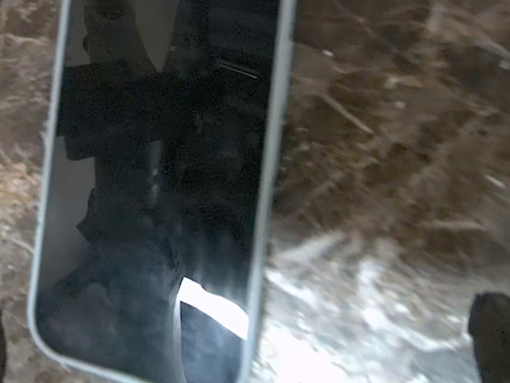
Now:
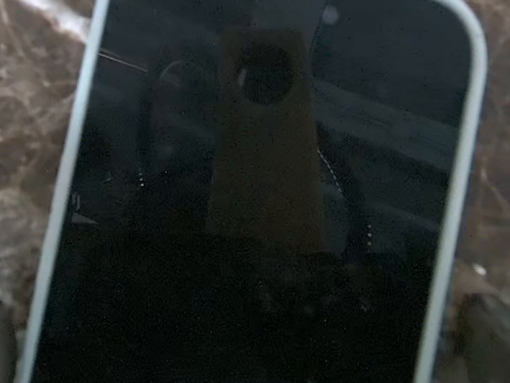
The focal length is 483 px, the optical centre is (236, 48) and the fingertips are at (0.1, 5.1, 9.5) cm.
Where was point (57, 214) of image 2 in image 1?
[60, 48]
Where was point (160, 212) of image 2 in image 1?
[122, 38]
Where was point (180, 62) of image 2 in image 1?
out of view
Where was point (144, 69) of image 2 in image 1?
out of view
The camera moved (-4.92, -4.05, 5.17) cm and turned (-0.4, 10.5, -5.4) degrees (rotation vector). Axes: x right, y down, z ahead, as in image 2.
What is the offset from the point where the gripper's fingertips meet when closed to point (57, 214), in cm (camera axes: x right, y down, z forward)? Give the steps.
In image 1: (60, 48)
Lens distortion: small
Corrected for the turn = (60, 48) rotated by (0.4, -10.5, 5.4) degrees = (-48, 22)
Shift in y = 22 - 214 = -192 px
Pixels from centre = 22 - 48 = -26 px
Depth = (focal length · move down - pixels from centre · move ahead) / shift = (483 · (-4.05) - (-26) · 5.17) / (-192) = (-1956.15 - (-134.42)) / (-192) = -1821.73 / (-192) = 9.5 cm
Right of the camera ≈ -3.5 cm
Down from the camera ≈ 3.0 cm
From the fingertips = (right, down, depth) - fingertips = (-3.5, 3.0, 9.5) - (0.1, 5.1, 9.5) = (-3.6, -2.1, 0.0) cm
Between the fingers? maybe
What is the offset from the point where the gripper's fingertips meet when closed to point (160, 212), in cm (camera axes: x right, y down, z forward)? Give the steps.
In image 1: (122, 38)
Lens distortion: small
Corrected for the turn = (122, 38) rotated by (0.4, -10.5, 5.4) degrees = (25, 18)
Shift in y = 18 - 212 = -194 px
Pixels from centre = 18 - 48 = -30 px
Depth = (focal length · move down - pixels from centre · move ahead) / shift = (483 · (-4.05) - (-30) · 5.17) / (-194) = (-1956.15 - (-155.1)) / (-194) = -1801.05 / (-194) = 9.3 cm
Right of the camera ≈ -1.5 cm
Down from the camera ≈ 2.9 cm
From the fingertips = (right, down, depth) - fingertips = (-1.5, 2.9, 9.3) - (0.1, 5.1, 9.5) = (-1.6, -2.2, -0.2) cm
Between the fingers? no
